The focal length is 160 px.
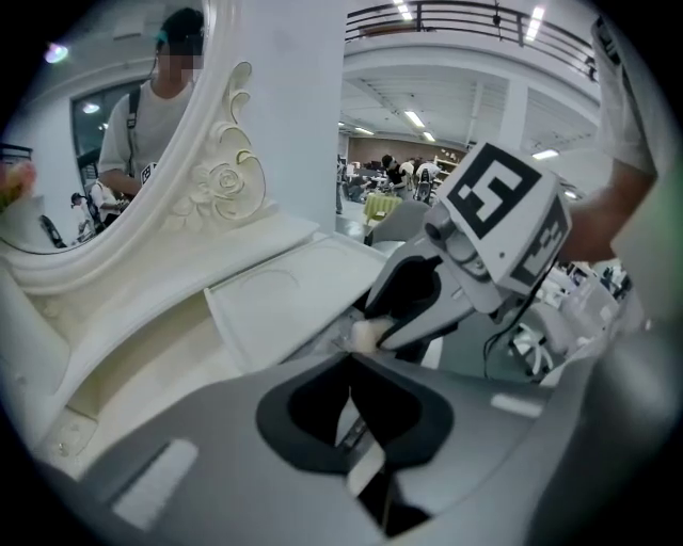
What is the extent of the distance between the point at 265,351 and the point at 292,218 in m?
0.300

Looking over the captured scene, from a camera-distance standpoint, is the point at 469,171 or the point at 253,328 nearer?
the point at 469,171

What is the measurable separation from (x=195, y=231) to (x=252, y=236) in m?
0.109

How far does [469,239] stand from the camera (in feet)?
0.320

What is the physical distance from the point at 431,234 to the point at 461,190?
0.135ft

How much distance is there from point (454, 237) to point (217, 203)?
357mm

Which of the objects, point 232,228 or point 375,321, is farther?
point 232,228

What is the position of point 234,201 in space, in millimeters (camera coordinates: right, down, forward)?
(-210, -139, 262)

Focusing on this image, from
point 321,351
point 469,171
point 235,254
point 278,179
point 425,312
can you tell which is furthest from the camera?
point 278,179

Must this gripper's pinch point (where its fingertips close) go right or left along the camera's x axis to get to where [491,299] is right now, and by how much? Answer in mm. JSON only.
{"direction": "right", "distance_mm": 92}

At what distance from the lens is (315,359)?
9.5 cm

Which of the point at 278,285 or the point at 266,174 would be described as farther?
the point at 266,174

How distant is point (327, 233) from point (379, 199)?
7.839 feet

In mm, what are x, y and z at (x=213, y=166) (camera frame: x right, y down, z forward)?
(-223, -183, 204)

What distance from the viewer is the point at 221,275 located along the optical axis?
0.194 metres

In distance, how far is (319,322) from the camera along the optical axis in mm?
170

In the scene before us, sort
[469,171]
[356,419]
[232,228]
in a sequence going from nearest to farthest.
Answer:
1. [469,171]
2. [356,419]
3. [232,228]

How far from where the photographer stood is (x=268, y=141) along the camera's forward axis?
0.917ft

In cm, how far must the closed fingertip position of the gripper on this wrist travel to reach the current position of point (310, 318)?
7.7

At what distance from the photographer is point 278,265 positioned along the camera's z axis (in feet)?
0.783

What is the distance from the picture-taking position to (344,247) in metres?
0.291

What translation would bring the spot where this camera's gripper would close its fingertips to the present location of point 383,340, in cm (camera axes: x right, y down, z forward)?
(3.1, 1.2, 3.5)

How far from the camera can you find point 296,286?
0.210 metres

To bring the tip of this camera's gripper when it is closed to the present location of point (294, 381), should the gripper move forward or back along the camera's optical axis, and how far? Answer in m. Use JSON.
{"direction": "back", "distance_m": 0.045}

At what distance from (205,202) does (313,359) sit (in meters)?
0.316

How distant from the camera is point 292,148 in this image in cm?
34.3

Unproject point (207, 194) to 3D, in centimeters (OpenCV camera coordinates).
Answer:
(-23.9, -13.8, 21.8)
